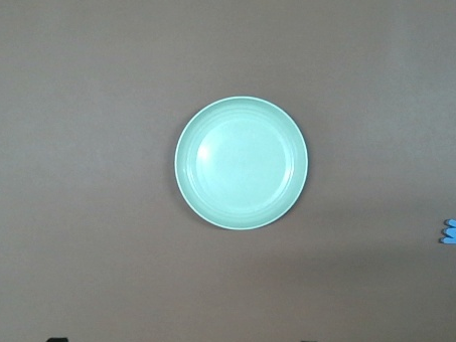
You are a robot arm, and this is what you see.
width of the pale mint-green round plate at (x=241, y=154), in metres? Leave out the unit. 0.198
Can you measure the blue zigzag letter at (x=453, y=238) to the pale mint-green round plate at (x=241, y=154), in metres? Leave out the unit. 0.364
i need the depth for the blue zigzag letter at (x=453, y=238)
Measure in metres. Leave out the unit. 0.615
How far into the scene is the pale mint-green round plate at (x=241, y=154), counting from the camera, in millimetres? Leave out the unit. 605
